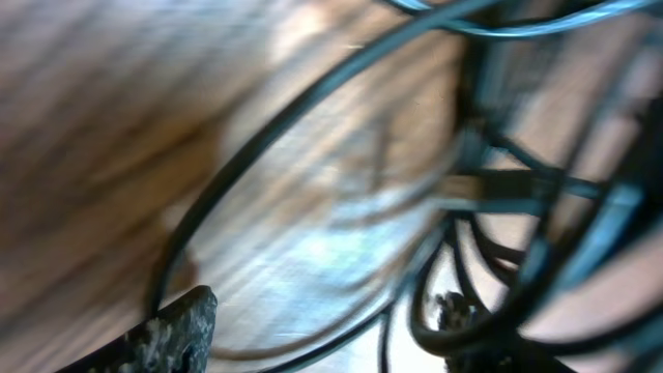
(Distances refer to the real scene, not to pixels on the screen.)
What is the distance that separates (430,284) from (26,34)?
15.4 cm

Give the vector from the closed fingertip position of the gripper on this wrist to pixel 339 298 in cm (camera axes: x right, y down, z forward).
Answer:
(0.3, 0.9, 3.4)

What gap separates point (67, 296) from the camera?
89mm

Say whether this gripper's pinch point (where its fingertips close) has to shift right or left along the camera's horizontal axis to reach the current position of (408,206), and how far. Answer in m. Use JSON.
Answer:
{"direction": "right", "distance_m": 0.030}

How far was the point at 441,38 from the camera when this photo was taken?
4.48 inches

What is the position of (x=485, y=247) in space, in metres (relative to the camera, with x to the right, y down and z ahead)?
(0.067, 0.026, 0.148)

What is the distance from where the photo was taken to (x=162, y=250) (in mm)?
96

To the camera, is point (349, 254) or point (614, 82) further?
point (614, 82)

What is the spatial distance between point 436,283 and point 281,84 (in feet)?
0.361

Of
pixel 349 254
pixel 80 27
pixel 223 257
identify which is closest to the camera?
pixel 80 27

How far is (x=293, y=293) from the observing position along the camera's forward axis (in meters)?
0.120

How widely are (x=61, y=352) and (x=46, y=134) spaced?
61 mm

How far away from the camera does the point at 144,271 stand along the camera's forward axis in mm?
95

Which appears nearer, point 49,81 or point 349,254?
point 49,81

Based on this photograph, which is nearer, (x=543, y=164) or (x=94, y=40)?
(x=94, y=40)

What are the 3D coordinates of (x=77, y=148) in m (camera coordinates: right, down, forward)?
(-0.061, -0.009, 0.080)

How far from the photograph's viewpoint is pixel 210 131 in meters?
0.092

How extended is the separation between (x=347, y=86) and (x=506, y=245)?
0.116 meters

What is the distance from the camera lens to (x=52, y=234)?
0.273 feet

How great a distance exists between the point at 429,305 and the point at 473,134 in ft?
0.256

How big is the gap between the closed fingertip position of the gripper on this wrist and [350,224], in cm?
3.4

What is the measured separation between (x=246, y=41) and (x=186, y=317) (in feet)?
0.233

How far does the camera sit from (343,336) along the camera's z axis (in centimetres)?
13.6

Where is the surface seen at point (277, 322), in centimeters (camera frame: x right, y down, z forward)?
(-2.0, 4.9, 12.0)

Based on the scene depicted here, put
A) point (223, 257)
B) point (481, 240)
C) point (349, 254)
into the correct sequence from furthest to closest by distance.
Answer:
point (481, 240) → point (349, 254) → point (223, 257)

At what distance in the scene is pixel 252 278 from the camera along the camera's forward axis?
0.363 ft

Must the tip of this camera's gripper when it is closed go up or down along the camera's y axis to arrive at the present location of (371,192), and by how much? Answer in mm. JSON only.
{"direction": "up", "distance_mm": 32}
